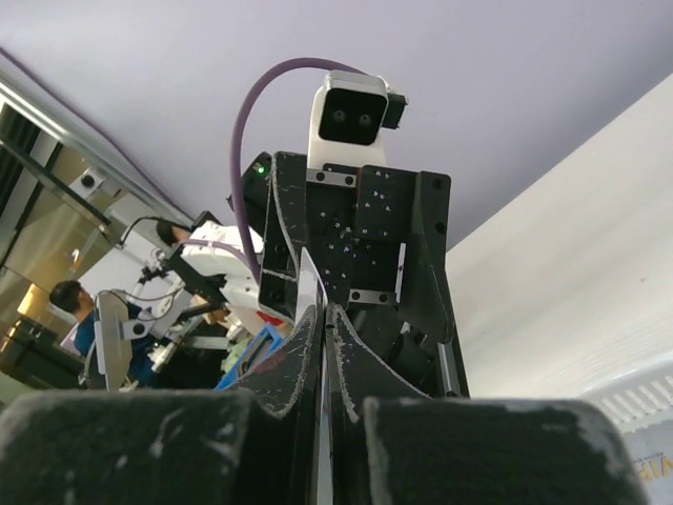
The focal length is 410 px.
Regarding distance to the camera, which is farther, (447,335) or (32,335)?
(32,335)

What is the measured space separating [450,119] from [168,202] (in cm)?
55.2

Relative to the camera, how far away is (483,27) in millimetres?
617

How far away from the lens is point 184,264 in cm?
56.5

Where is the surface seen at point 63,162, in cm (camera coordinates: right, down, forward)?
(-232.6, -79.7, 347.4)

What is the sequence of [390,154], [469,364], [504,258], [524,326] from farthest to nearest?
1. [390,154]
2. [504,258]
3. [469,364]
4. [524,326]

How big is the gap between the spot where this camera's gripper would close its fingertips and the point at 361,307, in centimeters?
14.6

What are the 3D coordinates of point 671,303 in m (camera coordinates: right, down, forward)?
(0.301, 0.043, 0.366)

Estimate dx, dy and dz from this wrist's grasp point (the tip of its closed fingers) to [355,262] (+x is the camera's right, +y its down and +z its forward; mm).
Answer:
(17, -16, 135)

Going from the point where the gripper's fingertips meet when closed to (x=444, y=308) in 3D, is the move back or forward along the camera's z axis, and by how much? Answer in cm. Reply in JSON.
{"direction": "forward", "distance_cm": 6.6}

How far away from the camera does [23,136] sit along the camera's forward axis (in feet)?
11.022

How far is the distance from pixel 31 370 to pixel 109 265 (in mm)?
1559

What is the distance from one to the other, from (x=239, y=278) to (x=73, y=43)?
505 mm

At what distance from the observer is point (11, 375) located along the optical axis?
398.5 centimetres

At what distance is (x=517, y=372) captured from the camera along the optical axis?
453 mm

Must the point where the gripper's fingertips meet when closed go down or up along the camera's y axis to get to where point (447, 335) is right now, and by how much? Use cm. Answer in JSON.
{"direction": "down", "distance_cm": 2.0}

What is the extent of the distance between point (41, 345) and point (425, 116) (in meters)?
4.841

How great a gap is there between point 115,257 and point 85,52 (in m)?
3.382

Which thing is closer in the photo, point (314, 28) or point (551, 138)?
point (314, 28)

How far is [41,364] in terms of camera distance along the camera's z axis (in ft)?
13.501

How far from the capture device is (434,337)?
0.727 feet

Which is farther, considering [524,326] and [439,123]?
[439,123]

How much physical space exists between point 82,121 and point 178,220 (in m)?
0.244

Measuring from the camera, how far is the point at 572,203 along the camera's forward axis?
0.556m

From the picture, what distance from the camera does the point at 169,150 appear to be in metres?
0.768

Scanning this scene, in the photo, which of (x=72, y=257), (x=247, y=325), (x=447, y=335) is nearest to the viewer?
(x=447, y=335)

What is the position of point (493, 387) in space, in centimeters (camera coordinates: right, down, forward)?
(17.9, 15.0, 46.7)
